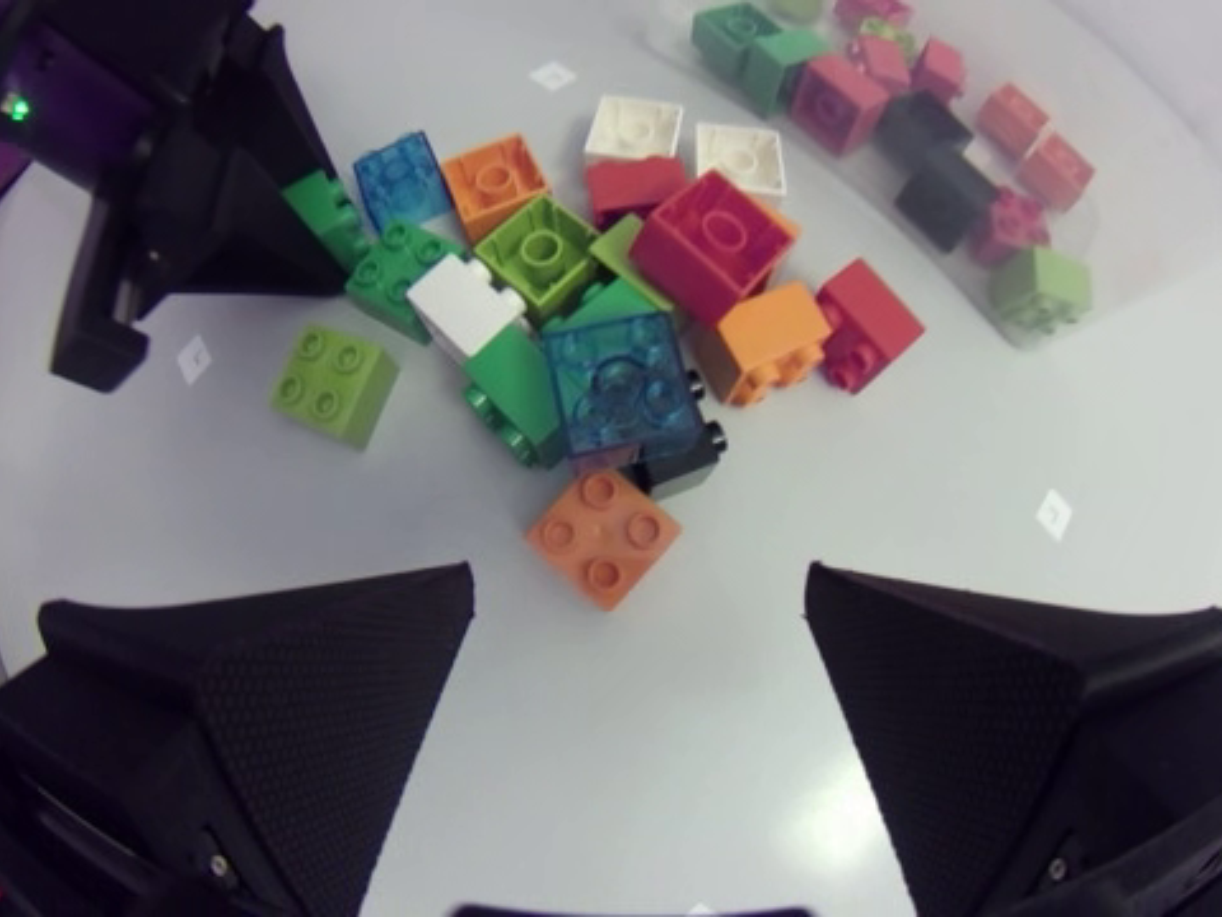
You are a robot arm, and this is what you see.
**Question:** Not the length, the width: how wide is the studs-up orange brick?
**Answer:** approximately 0.032 metres

